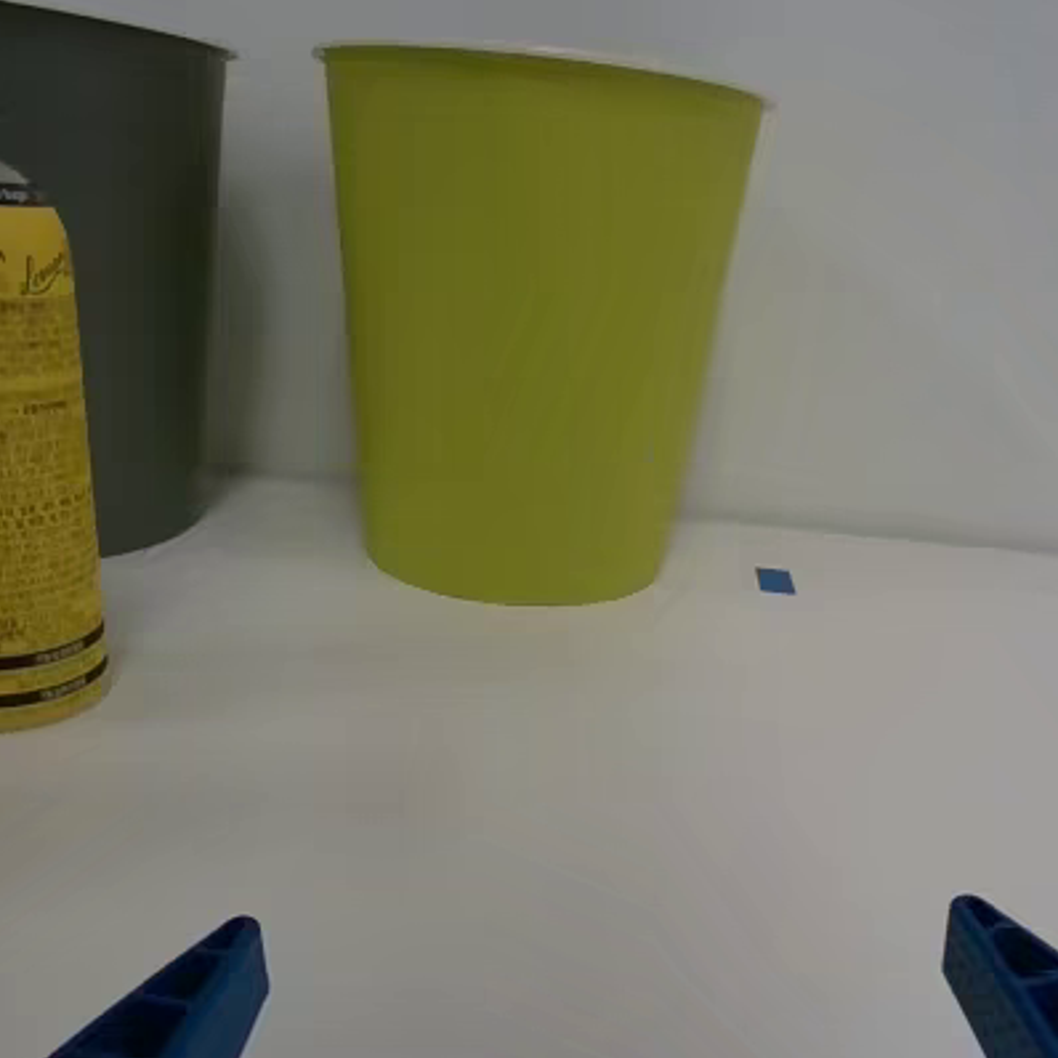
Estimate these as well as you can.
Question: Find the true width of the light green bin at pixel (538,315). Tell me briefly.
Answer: 169mm wide.

